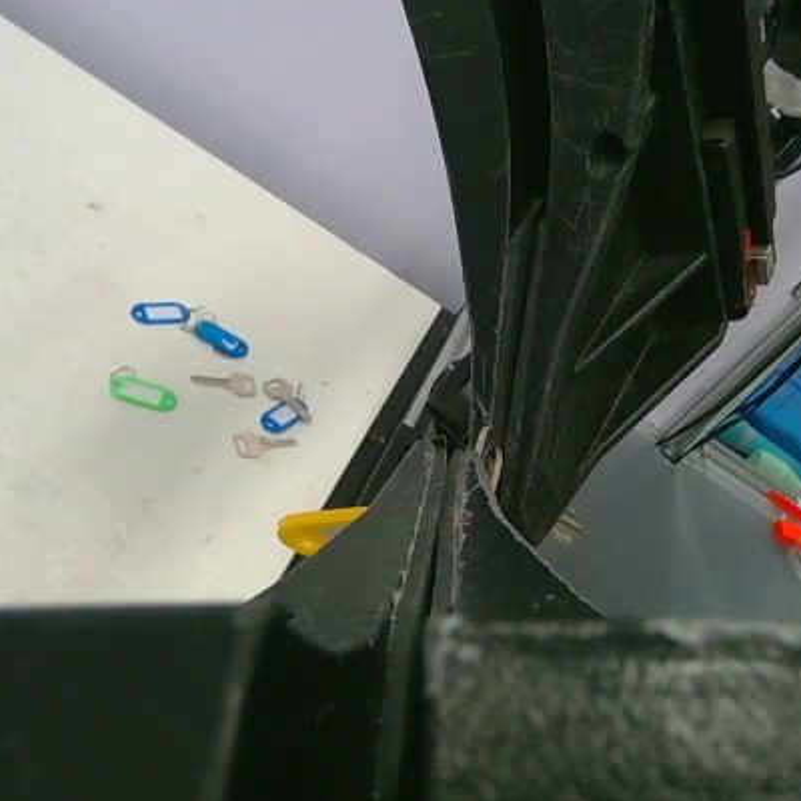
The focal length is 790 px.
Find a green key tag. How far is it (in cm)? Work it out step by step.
Position in the image: (133, 391)
Edges: (110, 376), (173, 408)
Size in pixels = sqrt((173 - 110)^2 + (408 - 376)^2) = 71 px
Actual size: about 5.1 cm
Depth = focal length * actual size / size in pixels = 790 * 5.1 / 71 = 56.7 cm
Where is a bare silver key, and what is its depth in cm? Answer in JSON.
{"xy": [281, 391], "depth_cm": 67.3}
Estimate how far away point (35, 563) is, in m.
0.47
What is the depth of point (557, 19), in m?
0.15
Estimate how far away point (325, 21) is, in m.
0.80
